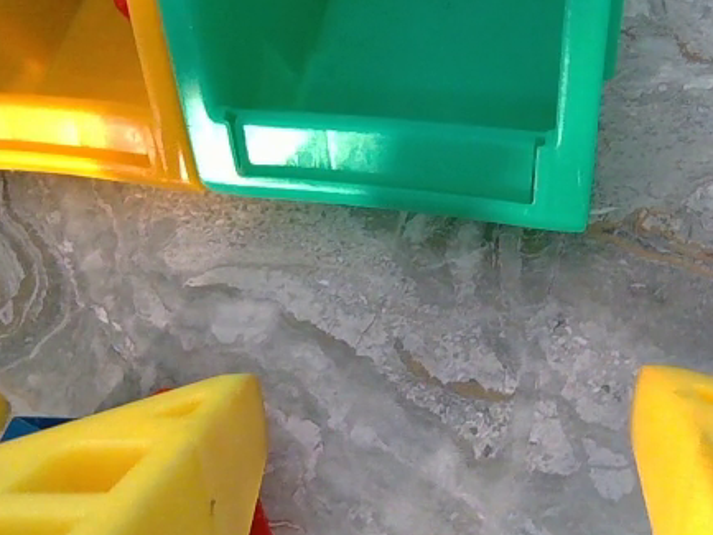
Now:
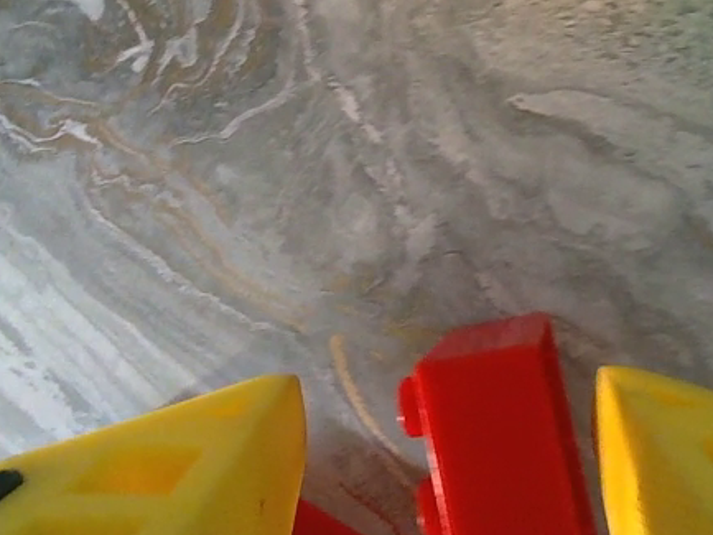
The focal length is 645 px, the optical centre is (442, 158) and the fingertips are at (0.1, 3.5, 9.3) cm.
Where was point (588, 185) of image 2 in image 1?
[231, 315]
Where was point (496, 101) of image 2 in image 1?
[179, 286]
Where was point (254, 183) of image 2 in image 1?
[51, 379]
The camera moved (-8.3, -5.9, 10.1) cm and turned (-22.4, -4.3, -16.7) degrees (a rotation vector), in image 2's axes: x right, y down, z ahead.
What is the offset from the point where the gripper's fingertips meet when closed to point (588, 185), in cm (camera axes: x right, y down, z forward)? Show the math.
In image 1: (231, 315)
Lens distortion: small
Corrected for the turn = (231, 315) rotated by (22.4, 4.3, 16.7) degrees = (285, 3)
Parallax in x = 285 − 588 = -303 px
Pixels from centre = 285 − 442 = -157 px
Depth = (focal length × move right − pixels from centre × move ahead) ÷ parallax = (645 × (-8.3) − (-157) × 10.1) ÷ (-303) = (-5353.5 − (-1585.7)) ÷ (-303) = -3767.8 ÷ (-303) = 12.4 cm
Right of the camera = (x − centre x) × depth ÷ focal length = (588 − 442) × 12.4 ÷ 645 = 2.8 cm
Down from the camera = (y − centre y) × depth ÷ focal length = (185 − 158) × 12.4 ÷ 645 = 0.5 cm
From the fingertips = (right, down, depth) − fingertips = (2.8, 0.5, 12.4) − (0.1, 3.5, 9.3) = (2.7, -3.0, 3.1) cm
Is that point where the fingertips would close? no
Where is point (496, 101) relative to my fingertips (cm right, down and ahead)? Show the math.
In image 1: (179, 286)
Lens distortion: small
Corrected for the turn = (179, 286) rotated by (22.4, 4.3, 16.7) degrees = (240, -40)
Parallax in x = 240 − 496 = -256 px
Pixels from centre = 240 − 442 = -202 px
Depth = (focal length × move right − pixels from centre × move ahead) ÷ parallax = (645 × (-8.3) − (-202) × 10.1) ÷ (-256) = (-5353.5 − (-2040.2)) ÷ (-256) = -3313.3 ÷ (-256) = 12.9 cm
Right of the camera = (x − centre x) × depth ÷ focal length = (496 − 442) × 12.9 ÷ 645 = 1.1 cm
Down from the camera = (y − centre y) × depth ÷ focal length = (101 − 158) × 12.9 ÷ 645 = -1.1 cm
From the fingertips = (right, down, depth) − fingertips = (1.1, -1.1, 12.9) − (0.1, 3.5, 9.3) = (1.0, -4.6, 3.6) cm
Is that point where the fingertips would close? no
